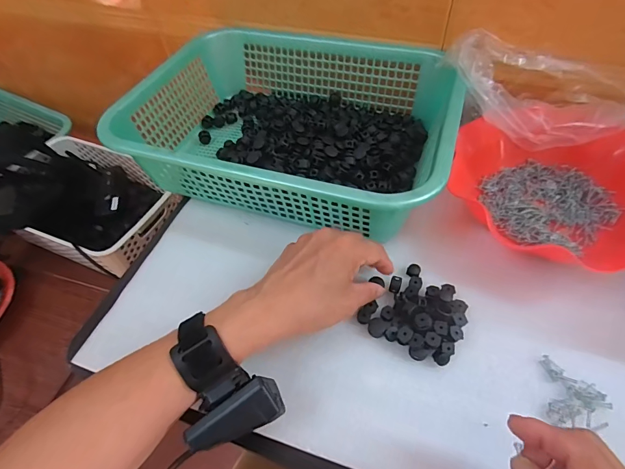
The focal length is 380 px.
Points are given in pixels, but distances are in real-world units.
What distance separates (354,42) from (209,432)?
49.7 cm

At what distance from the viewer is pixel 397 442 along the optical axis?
31.4 cm

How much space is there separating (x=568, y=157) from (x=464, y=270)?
0.670 feet

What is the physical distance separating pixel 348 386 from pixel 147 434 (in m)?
0.164

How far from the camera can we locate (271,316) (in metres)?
0.292

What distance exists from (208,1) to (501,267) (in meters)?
0.567

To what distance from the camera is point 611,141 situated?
434 mm

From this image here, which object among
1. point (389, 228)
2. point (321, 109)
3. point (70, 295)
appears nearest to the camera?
point (389, 228)

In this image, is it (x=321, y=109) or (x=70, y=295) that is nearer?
(x=321, y=109)

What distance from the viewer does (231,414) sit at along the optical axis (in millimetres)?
280

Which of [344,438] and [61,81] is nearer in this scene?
[344,438]

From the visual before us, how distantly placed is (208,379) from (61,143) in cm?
66.2

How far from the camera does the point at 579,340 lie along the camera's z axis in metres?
0.347

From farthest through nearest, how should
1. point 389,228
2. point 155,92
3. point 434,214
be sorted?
point 155,92, point 434,214, point 389,228

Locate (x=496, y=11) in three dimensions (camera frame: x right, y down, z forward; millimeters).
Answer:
(223, -271, 461)

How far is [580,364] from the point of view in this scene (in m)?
0.333

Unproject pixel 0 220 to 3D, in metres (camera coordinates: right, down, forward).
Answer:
(-0.485, -0.022, 0.592)

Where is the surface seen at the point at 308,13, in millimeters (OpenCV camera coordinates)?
(-5, -313, 540)

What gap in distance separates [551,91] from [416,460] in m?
0.468

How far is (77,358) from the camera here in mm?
363

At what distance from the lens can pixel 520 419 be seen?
0.242m

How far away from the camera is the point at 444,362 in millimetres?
336

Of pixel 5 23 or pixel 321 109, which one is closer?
pixel 321 109
